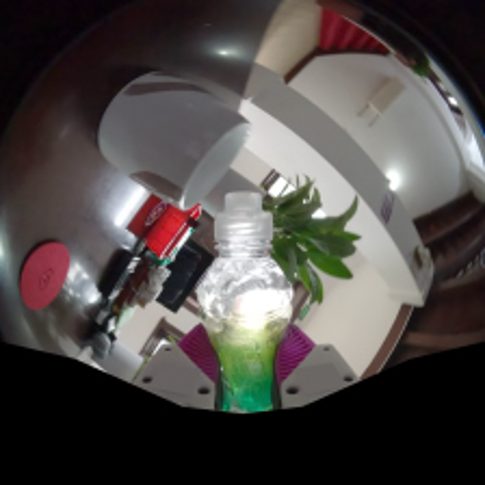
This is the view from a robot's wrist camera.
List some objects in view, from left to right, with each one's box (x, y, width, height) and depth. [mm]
- red box: [145, 204, 56, 56], 359 mm
- green leafy plant: [264, 178, 95, 127], 574 mm

